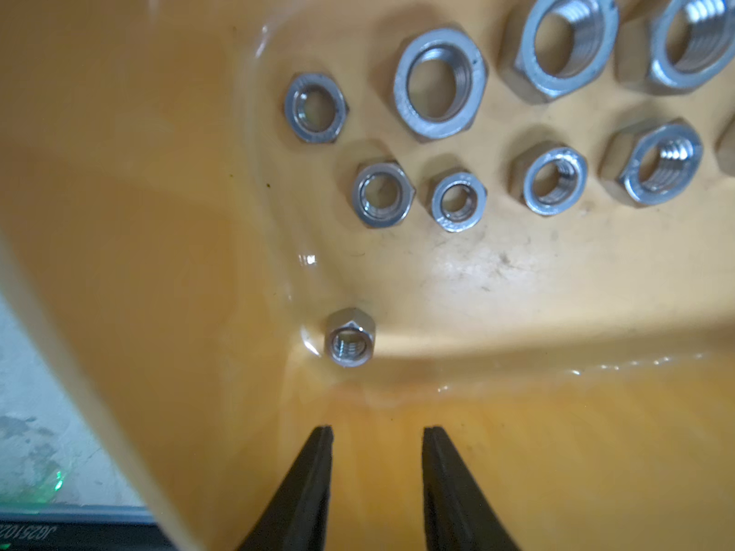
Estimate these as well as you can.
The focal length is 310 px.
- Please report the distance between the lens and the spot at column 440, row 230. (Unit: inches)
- 4.7 inches
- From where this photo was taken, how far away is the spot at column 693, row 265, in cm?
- 11.9 centimeters
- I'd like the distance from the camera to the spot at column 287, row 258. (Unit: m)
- 0.125 meters
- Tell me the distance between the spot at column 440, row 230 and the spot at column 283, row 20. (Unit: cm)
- 8.2 centimeters
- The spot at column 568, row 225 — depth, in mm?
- 116 millimeters
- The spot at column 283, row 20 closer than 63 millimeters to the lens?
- no
